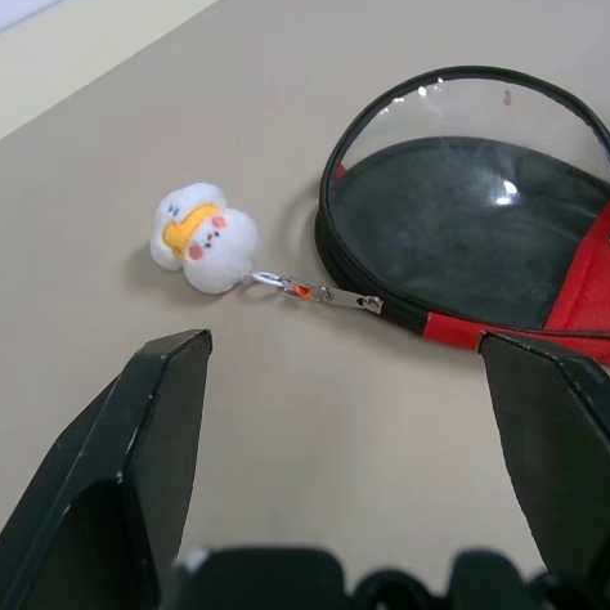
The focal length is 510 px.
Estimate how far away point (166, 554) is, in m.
0.069
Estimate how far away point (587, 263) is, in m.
0.247
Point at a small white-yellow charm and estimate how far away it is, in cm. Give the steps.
Position in the image: (202, 237)
Opposite edges: (159, 207), (253, 268)
Apparent size = sqrt((253 - 159)^2 + (268 - 207)^2) = 112 px
Real size: about 5.7 cm
Depth = focal length * real size / apparent size = 510 * 5.7 / 112 = 26.0 cm
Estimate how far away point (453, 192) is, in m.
0.285
